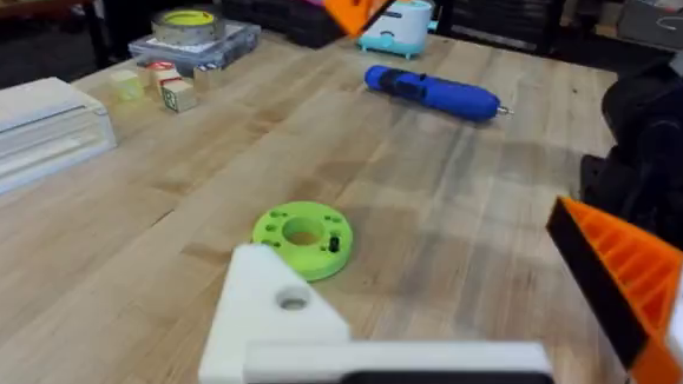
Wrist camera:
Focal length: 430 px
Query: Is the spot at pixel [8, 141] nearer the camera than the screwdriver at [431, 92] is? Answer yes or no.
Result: Yes.
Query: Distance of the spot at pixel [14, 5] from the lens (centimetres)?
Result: 121.9 cm.
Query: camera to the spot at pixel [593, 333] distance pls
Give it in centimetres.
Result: That's 33.7 cm.
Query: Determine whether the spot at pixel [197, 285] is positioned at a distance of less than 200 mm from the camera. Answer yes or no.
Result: No.
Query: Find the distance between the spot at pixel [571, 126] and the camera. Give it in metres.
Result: 0.626 m, roughly.
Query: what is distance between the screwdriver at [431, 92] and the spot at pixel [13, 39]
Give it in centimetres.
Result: Looks like 345.7 cm.
